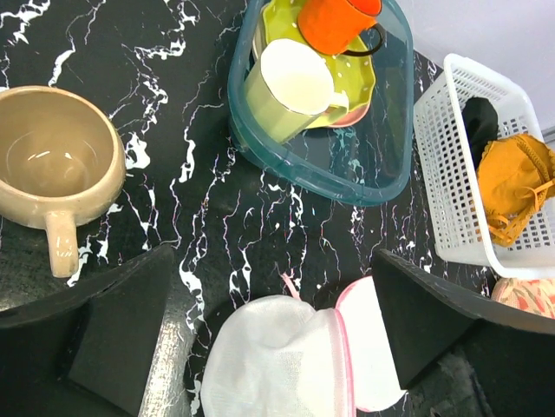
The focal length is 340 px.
**Question:** Tell me how much farther the gripper must advance to line up with the white basket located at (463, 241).
**Answer:** roughly 0.19m

**Question:** Quick one: lateral offset from the jaws to the white basket?
**Answer:** right 0.26m

